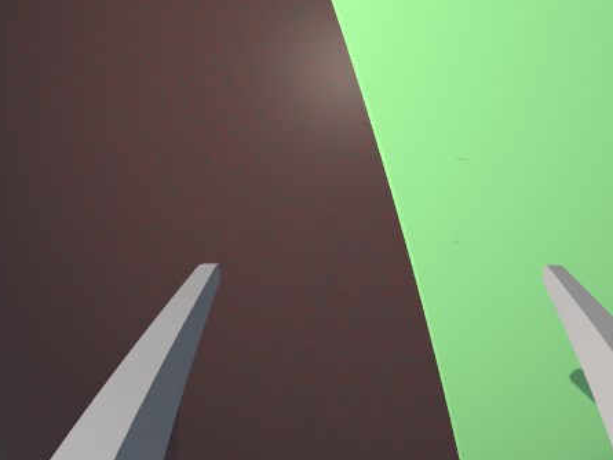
Pixel (307, 189) is how far from the camera? Measure in cm. Round it. Answer in JSON.
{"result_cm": 93}

Pixel (555, 367) is how far from the camera? Measure in cm. Round it. Answer in JSON.
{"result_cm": 18}

Pixel (87, 165) is how far from the camera? Measure in cm. Round it. Answer in JSON.
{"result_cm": 115}

